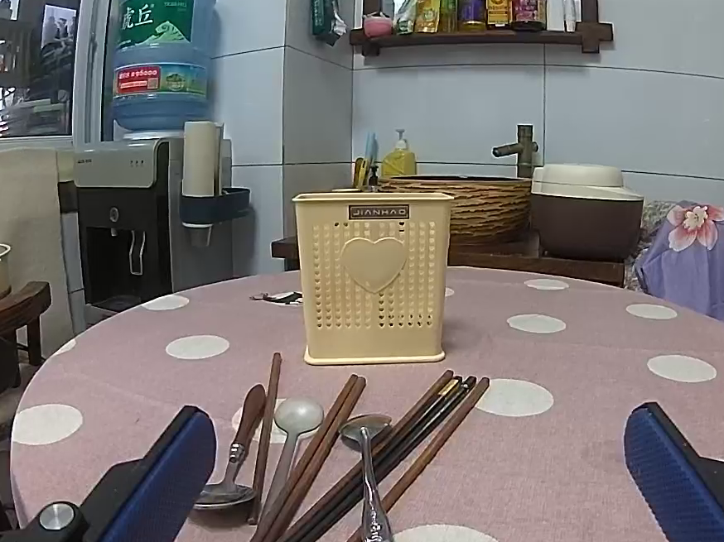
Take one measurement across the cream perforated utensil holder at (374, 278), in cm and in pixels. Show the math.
Real size ~ 12.8 cm
Opposite edges: (301, 278), (444, 278)
Size in the image = 444 - 301 = 143 px
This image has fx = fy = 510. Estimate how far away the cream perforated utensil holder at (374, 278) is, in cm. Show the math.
Depth = focal length * real size / size in the image = 510 * 12.8 / 143 = 45.7 cm
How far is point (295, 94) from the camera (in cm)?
122.0
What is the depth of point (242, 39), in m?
1.169
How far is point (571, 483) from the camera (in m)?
0.280
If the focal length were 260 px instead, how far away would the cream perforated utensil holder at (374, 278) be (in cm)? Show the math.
Depth = focal length * real size / size in the image = 260 * 12.8 / 143 = 23.3 cm
